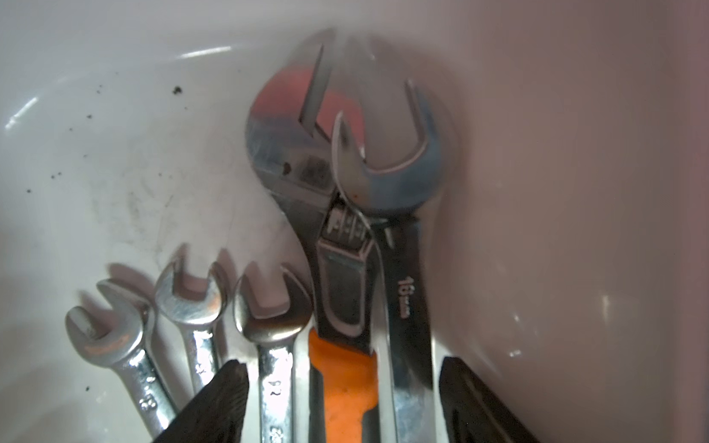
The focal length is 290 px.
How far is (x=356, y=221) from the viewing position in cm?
8.9

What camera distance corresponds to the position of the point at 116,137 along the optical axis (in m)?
0.088

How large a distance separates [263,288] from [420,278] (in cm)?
5.5

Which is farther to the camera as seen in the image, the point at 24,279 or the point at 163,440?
the point at 24,279

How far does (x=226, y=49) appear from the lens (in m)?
0.084

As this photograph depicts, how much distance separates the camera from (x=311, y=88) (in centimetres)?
9.0

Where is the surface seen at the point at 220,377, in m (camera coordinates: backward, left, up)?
(-0.082, 0.039, -0.042)

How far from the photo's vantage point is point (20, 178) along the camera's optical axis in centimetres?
8.7

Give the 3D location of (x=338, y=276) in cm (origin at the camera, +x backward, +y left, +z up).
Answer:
(-9.5, 0.6, -1.7)

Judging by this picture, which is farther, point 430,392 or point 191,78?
point 430,392

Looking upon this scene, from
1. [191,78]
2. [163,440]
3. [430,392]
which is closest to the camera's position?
[163,440]

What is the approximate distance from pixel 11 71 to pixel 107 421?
118mm

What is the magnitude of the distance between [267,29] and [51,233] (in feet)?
0.315

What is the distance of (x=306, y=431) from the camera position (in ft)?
0.376

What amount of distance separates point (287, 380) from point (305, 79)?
101mm

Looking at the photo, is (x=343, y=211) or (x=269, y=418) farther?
(x=269, y=418)

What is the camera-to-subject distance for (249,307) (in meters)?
0.103

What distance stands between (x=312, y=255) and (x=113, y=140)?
73mm

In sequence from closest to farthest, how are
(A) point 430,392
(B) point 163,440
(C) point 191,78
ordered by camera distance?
(B) point 163,440
(C) point 191,78
(A) point 430,392

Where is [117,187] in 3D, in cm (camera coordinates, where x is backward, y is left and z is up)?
(-9.1, 7.9, 1.1)

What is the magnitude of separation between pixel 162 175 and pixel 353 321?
0.258 ft

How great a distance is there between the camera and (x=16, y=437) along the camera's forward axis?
8.8 centimetres

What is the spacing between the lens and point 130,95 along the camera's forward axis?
8.6 cm
